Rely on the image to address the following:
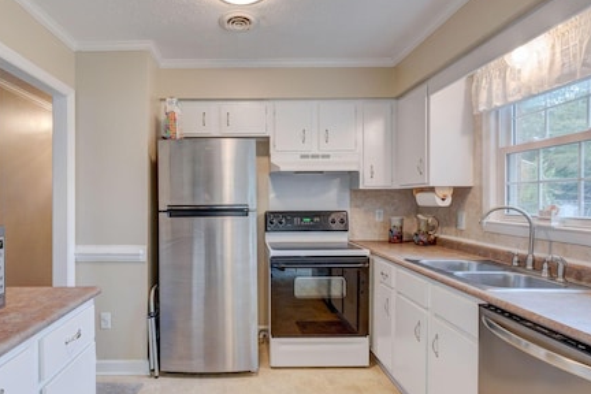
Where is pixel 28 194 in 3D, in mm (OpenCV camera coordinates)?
(-2936, -24, 3489)

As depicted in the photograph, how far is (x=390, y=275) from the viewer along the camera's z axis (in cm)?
253

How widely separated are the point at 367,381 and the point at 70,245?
2.35 m

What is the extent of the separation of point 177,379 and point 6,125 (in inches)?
113

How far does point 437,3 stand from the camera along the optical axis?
7.43 ft

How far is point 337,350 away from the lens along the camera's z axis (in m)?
2.73

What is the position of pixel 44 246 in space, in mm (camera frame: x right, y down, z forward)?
(-3006, 596, 3814)

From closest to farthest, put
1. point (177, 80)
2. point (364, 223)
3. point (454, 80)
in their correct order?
point (454, 80), point (177, 80), point (364, 223)

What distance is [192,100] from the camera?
2924mm

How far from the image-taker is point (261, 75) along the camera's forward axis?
298cm

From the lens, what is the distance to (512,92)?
7.54 feet

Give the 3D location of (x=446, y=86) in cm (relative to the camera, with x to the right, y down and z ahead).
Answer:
(97, -73, 252)

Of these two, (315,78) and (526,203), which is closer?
(526,203)

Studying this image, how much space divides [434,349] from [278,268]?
3.70ft

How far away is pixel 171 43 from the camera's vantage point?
99.8 inches

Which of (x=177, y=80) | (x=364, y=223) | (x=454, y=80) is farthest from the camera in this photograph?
(x=364, y=223)

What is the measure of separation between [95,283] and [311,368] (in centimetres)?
176

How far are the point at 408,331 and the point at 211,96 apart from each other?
7.47 feet

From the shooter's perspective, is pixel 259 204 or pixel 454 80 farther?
pixel 259 204

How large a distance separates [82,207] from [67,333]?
1541mm

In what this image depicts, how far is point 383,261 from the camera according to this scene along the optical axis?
265 centimetres

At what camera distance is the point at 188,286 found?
2478 millimetres

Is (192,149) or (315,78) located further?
(315,78)
